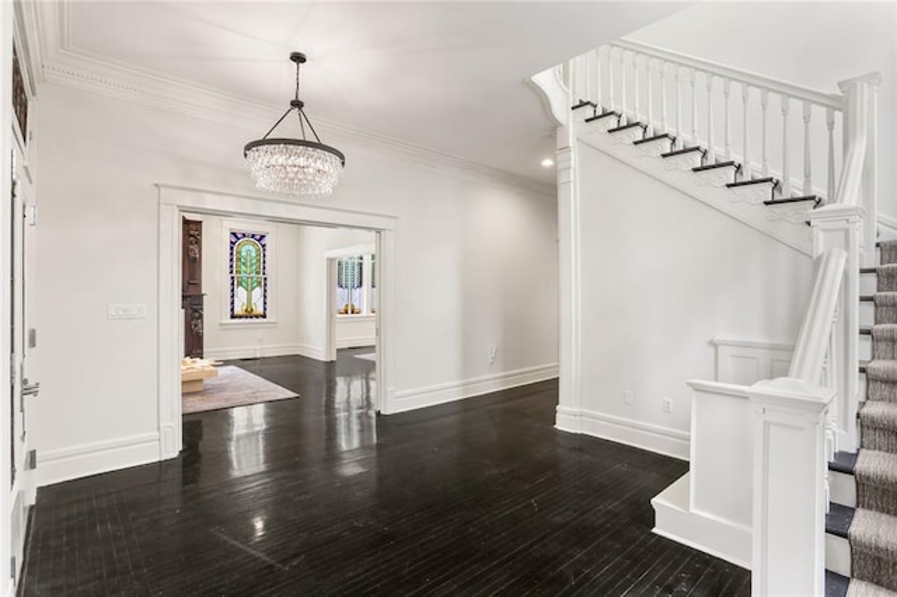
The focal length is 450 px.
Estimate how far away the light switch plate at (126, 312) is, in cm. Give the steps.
Opposite edges: (107, 311), (146, 311)
Actual size ≈ 30.1 cm
Size in pixels = 146 - 107 = 39 px
Distance from the camera = focal length × actual size / size in pixels = 450 × 30.1 / 39 = 347.3 cm
